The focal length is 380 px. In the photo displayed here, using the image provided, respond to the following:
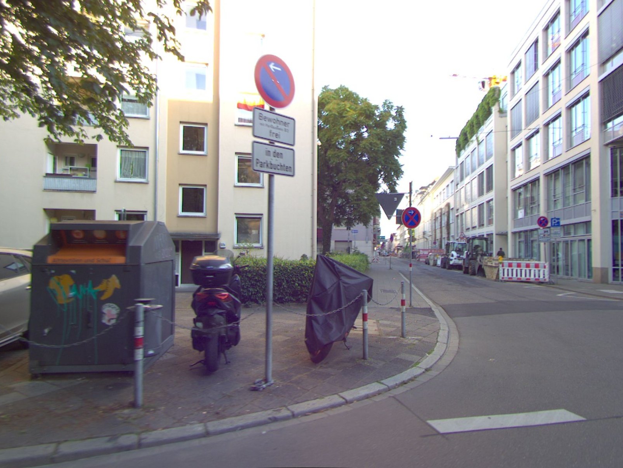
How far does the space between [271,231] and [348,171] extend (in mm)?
8611

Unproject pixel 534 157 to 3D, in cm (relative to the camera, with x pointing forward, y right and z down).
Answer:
(2698, 1557, -510)

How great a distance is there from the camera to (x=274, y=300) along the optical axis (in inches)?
391

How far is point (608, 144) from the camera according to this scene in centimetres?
1892

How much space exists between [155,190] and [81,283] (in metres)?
13.7

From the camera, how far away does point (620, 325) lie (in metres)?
7.70

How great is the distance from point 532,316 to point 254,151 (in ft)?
25.4

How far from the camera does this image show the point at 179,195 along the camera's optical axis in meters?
17.8

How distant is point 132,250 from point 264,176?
1.75m

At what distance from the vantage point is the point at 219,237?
17.7 meters

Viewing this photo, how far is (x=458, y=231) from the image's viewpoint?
4442cm

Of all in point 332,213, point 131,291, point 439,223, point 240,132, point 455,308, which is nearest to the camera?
point 240,132

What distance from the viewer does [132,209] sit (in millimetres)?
16964

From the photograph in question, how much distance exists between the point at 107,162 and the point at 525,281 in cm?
1985

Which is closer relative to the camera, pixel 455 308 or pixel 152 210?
pixel 455 308

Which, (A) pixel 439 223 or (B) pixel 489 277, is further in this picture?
(A) pixel 439 223

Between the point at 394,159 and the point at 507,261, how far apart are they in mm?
10740

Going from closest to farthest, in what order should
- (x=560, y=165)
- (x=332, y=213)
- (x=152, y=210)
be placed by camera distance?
1. (x=152, y=210)
2. (x=560, y=165)
3. (x=332, y=213)

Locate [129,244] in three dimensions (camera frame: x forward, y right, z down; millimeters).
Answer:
(4399, -2104, 116)

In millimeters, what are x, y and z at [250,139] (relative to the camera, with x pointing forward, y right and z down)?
(4080, -648, -964)

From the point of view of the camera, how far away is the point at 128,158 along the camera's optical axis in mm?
17130

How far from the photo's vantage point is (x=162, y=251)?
211 inches
